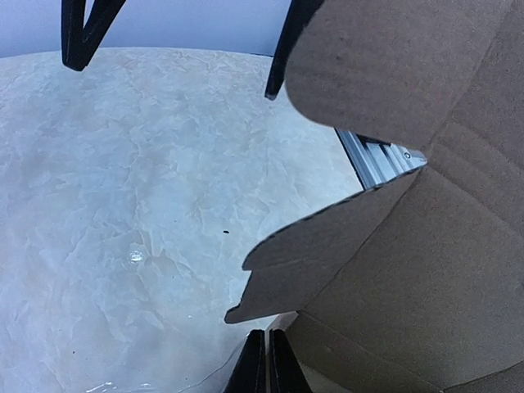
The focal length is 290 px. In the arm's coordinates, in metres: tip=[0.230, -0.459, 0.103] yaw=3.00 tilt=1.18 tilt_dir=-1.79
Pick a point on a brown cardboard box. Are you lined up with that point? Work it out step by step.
Brown cardboard box: at (401, 277)
Where the gripper would land if it went straight down: (237, 369)
Offset right in the image ≈ 0.034 m
Offset up in the image ≈ 0.009 m
Image right, in the arm's axes = (cos(yaw), sin(yaw)) = (cos(3.00), sin(3.00)) = (-0.990, 0.141)
Image up, in the arm's axes = (-sin(yaw), cos(yaw)) = (-0.141, -0.990)
Move = offset right × image right + offset up × image up = 0.034 × (-0.990, 0.141) + 0.009 × (-0.141, -0.990) = (-0.035, -0.004) m
Goal = tip + move = (0.230, -0.459) + (-0.035, -0.004) = (0.195, -0.463) m
Distance to move = √((-0.035)² + (-0.004)²) = 0.035 m
Lined up (within 0.02 m)? 0.035 ≥ 0.02, so no
